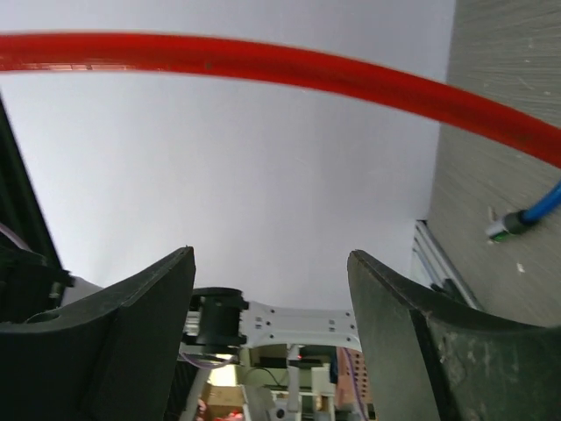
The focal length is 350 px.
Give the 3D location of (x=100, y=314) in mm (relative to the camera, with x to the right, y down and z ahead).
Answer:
(-39, 22, 77)

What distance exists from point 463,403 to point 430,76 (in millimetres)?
723

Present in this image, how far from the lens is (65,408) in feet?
0.210

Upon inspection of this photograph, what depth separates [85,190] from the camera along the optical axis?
0.837 metres

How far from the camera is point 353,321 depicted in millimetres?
514

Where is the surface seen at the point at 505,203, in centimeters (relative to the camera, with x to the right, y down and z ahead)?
(28.0, -1.3, 41.6)

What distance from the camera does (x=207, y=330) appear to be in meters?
0.483

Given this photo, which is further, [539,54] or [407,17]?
[407,17]

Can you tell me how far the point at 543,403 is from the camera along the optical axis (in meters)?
0.046

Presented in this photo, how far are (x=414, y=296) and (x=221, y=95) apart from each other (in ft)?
2.281

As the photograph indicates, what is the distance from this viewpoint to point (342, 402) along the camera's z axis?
3.255ft

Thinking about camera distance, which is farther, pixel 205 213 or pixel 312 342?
pixel 205 213

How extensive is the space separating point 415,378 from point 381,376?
2.8 centimetres

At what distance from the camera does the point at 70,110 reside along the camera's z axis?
75.6cm

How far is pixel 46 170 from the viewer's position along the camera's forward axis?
2.701 ft

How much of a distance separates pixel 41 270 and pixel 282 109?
1.714 ft

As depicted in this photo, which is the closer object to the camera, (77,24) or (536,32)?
(536,32)
